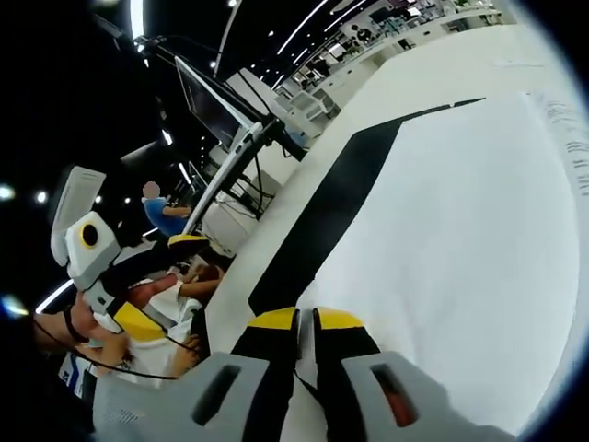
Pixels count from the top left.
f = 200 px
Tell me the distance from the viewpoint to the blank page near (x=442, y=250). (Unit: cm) 9.3 centimeters
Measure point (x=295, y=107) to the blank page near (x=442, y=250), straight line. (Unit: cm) 336.5 centimeters
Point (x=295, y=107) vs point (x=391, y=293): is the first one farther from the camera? yep
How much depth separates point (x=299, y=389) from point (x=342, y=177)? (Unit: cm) 14.2 centimeters
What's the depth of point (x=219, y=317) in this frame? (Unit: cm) 28.1 centimeters
